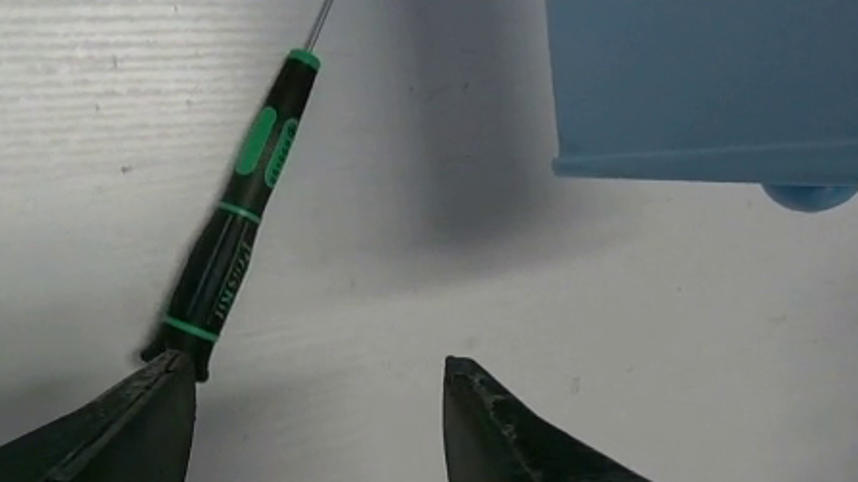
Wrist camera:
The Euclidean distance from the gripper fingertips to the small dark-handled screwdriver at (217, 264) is 0.074 m.
